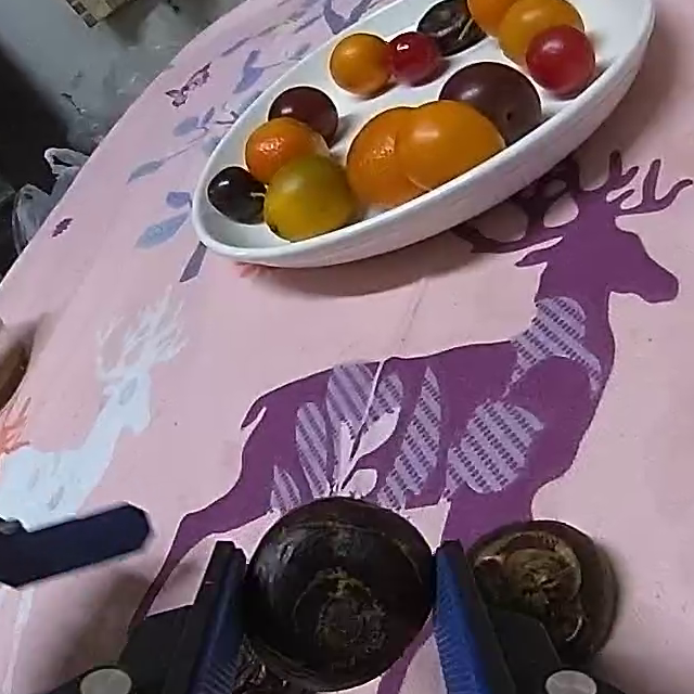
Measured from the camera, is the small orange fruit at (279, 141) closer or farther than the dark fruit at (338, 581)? Farther
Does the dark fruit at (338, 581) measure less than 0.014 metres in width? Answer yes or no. No
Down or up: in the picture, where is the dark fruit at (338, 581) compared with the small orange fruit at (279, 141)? Down
